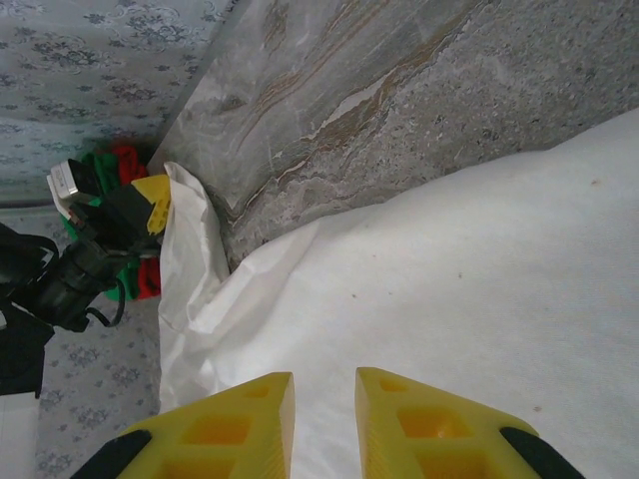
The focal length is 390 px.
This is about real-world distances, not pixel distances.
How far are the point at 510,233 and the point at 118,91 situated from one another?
434mm

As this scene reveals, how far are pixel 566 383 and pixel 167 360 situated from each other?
49.6 cm

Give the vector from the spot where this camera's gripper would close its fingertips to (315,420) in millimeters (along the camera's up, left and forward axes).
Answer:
(-84, 5, 163)

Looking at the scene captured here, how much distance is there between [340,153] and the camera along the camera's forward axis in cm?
20.6

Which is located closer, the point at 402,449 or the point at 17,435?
the point at 402,449

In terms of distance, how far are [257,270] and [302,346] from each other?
0.07 meters

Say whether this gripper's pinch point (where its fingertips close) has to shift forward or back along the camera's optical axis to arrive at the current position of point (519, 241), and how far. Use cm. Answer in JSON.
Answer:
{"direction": "forward", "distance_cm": 4.1}

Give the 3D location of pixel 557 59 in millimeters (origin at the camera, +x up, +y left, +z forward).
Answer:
(55, -73, 118)

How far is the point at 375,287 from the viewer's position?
0.19 m

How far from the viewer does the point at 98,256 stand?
37.6cm

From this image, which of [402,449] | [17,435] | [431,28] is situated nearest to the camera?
[402,449]

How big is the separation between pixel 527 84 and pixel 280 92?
159 mm

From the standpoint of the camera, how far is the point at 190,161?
15.76 inches

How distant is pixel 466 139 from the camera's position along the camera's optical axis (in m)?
0.15

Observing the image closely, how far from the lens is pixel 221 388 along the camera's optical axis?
356 mm

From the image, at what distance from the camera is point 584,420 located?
0.12 metres

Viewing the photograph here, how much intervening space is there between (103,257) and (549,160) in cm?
38.6

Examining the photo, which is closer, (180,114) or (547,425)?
(547,425)

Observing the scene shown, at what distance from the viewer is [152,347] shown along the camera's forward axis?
664mm

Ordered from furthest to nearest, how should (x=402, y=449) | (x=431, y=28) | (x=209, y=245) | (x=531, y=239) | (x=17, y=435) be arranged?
(x=17, y=435) → (x=209, y=245) → (x=431, y=28) → (x=531, y=239) → (x=402, y=449)

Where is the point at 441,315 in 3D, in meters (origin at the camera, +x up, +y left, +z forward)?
(-0.032, -0.051, 0.164)

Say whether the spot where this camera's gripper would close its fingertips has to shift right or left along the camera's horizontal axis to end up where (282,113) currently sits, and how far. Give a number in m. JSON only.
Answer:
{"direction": "left", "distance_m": 0.026}

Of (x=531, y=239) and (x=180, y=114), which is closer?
(x=531, y=239)

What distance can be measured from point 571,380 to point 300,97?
0.19m

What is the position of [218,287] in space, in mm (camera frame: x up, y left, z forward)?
(-42, 91, 345)

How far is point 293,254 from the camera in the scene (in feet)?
0.80

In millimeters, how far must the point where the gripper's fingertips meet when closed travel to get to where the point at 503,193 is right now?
84
